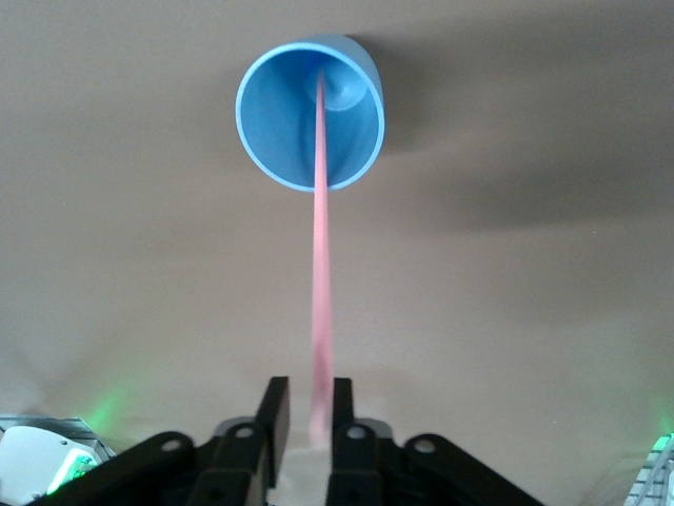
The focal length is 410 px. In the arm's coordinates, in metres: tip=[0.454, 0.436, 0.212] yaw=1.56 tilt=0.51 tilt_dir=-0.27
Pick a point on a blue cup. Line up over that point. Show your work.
Blue cup: at (277, 90)
Going straight down, the gripper lands at: (312, 403)
Offset right in the picture ≈ -0.048 m
Offset up in the picture ≈ 0.083 m
Picture right, in the arm's axes = (cos(yaw), sin(yaw)) = (cos(1.56), sin(1.56)) = (0.011, 1.000)
Picture up, in the arm's axes = (-sin(yaw), cos(yaw)) = (-1.000, 0.011)
Move = offset right * picture right + offset up * picture up = -0.048 * (0.011, 1.000) + 0.083 * (-1.000, 0.011) = (-0.084, -0.047) m
Target = tip + move = (0.454, 0.436) + (-0.084, -0.047) = (0.370, 0.389) m
Length of the move = sqrt((-0.084)^2 + (-0.047)^2) = 0.096 m
Lined up already (within 0.02 m)? 0.096 >= 0.02, so no
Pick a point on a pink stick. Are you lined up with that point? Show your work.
Pink stick: at (321, 305)
Going straight down, the gripper lands at: (312, 403)
Offset right in the picture ≈ -0.001 m
Offset up in the picture ≈ 0.022 m
Picture right, in the arm's axes = (cos(yaw), sin(yaw)) = (cos(1.56), sin(1.56)) = (0.011, 1.000)
Picture up, in the arm's axes = (-sin(yaw), cos(yaw)) = (-1.000, 0.011)
Move = offset right * picture right + offset up * picture up = -0.001 * (0.011, 1.000) + 0.022 * (-1.000, 0.011) = (-0.022, -0.001) m
Target = tip + move = (0.454, 0.436) + (-0.022, -0.001) = (0.432, 0.435) m
Length of the move = sqrt((-0.022)^2 + (-0.001)^2) = 0.022 m
Lined up (within 0.02 m)? 0.022 >= 0.02, so no
